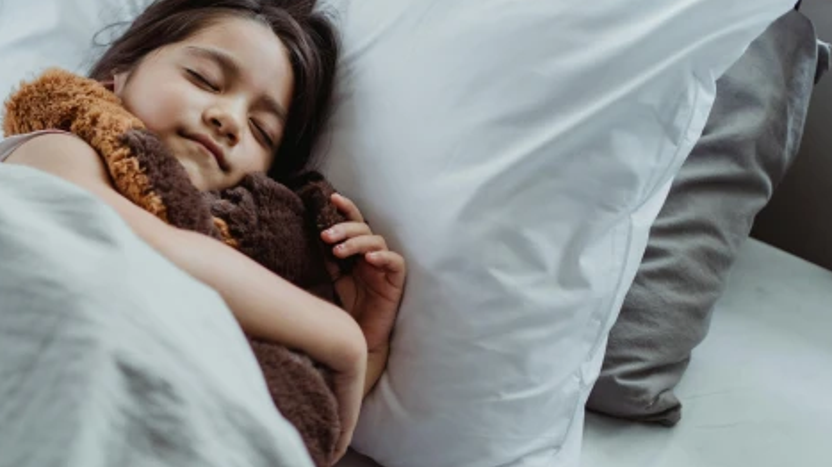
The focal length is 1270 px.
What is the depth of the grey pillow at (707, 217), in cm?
117.5
